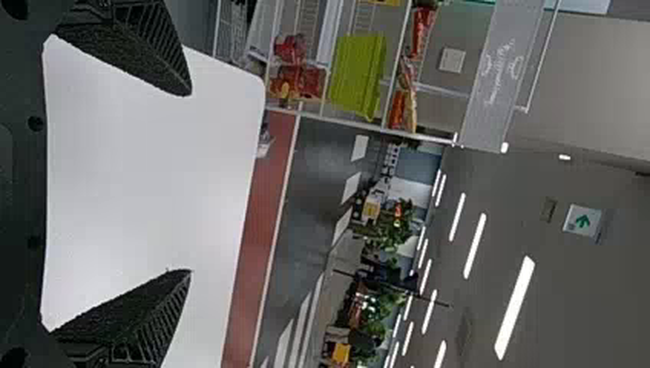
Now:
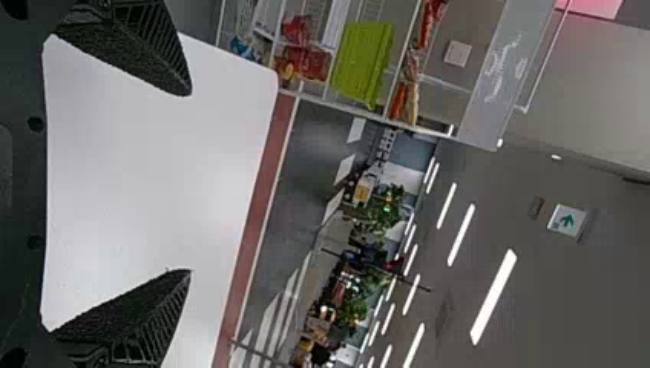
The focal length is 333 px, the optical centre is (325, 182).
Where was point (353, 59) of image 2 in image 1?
[347, 72]
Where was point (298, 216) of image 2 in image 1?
[307, 238]
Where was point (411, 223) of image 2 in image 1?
[423, 237]
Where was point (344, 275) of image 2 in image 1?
[358, 295]
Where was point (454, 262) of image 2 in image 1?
[470, 275]
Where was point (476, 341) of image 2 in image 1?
[501, 355]
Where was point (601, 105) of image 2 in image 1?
[604, 99]
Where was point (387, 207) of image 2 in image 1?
[396, 223]
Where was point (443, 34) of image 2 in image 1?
[436, 41]
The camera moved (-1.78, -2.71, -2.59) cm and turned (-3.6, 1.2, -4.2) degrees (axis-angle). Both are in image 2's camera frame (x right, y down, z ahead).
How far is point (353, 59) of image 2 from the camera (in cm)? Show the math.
Match in image 1: (347, 72)
Lens distortion: small
Without the rotation = (347, 72) rotated by (3.6, -1.2, 4.2) degrees = (349, 50)
Parallax in y = 50 - 59 = -9 px, too small to triangulate
Depth by eye: about 142.7 cm
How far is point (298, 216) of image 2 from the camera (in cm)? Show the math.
Match in image 1: (307, 238)
Lens distortion: small
Without the rotation = (307, 238) rotated by (3.6, -1.2, 4.2) degrees = (297, 215)
Parallax in x = 297 - 298 = -1 px, too small to triangulate
Depth by eye: about 467.4 cm
